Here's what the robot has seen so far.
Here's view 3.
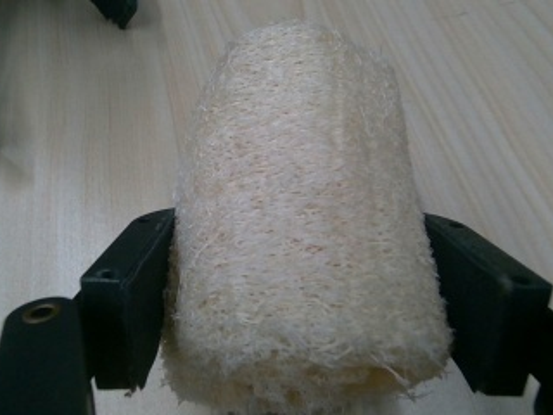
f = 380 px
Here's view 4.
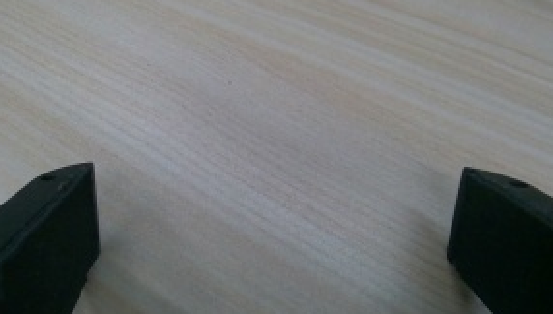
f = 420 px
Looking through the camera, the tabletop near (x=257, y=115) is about 4.7 inches away.
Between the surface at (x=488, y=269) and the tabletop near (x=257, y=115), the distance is 2.6 inches.
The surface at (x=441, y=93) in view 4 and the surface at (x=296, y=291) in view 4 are 2.9 inches apart.
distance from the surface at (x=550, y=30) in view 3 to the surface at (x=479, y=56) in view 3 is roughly 1.6 inches
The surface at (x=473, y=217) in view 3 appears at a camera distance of 5.6 inches.
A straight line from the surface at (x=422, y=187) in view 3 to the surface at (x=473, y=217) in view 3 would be 0.8 inches long.
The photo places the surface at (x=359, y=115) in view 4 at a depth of 4.8 inches.
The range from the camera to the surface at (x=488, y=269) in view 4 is 3.2 inches.
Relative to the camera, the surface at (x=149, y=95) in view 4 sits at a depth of 4.7 inches.
